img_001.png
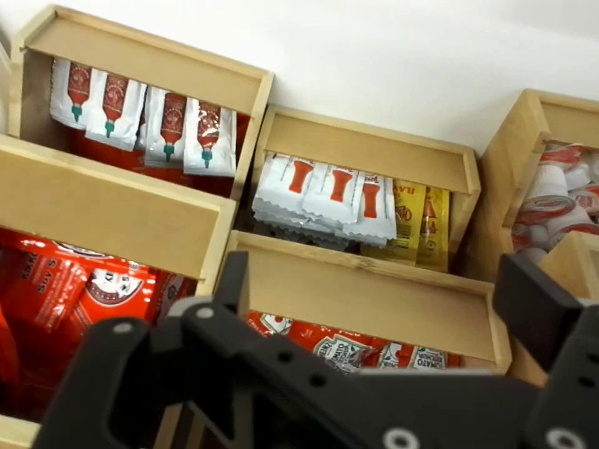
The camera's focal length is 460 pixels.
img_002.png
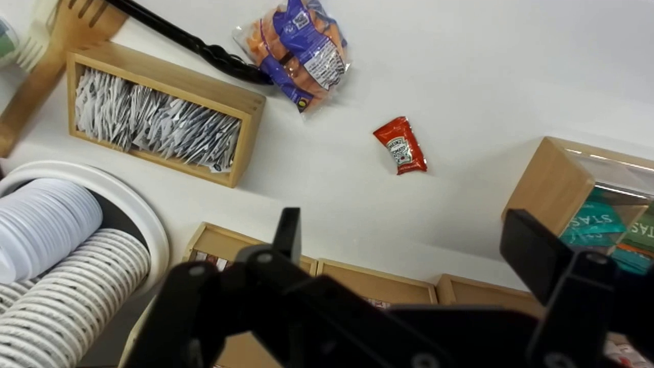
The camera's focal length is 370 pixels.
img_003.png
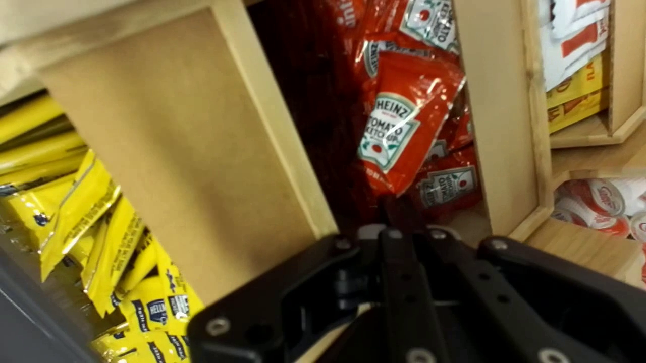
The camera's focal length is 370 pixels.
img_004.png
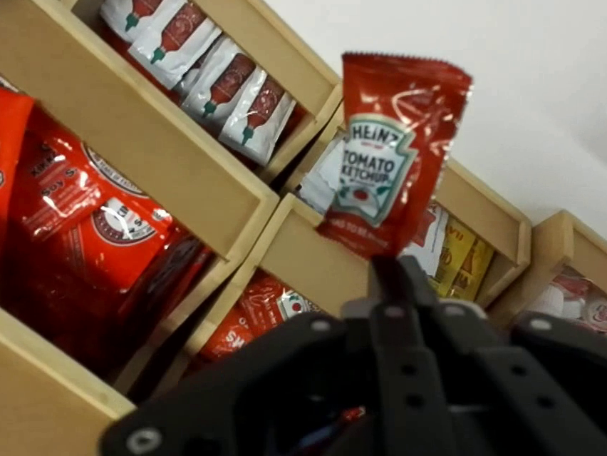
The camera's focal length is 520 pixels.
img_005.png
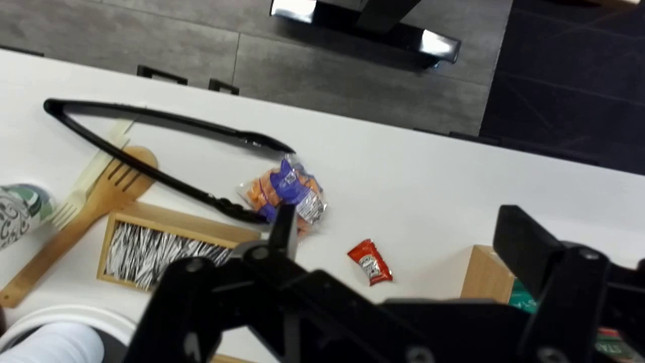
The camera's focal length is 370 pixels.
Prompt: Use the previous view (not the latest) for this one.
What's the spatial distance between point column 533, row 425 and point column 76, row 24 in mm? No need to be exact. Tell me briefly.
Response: I get 261 mm.

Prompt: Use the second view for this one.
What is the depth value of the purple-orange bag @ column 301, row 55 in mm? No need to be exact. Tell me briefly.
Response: Its depth is about 356 mm.

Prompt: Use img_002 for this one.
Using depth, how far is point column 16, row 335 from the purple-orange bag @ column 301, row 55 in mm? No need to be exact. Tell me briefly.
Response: My estimate is 388 mm.

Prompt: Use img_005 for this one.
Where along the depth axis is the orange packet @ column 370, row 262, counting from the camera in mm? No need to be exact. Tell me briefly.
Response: Its depth is about 520 mm.

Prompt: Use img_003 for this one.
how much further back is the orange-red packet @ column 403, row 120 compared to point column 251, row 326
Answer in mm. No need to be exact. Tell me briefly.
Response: by 56 mm

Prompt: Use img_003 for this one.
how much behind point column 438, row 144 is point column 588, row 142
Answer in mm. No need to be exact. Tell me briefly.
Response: Something like 81 mm.

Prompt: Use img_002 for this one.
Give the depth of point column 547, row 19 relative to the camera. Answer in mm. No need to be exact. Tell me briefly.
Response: 351 mm.

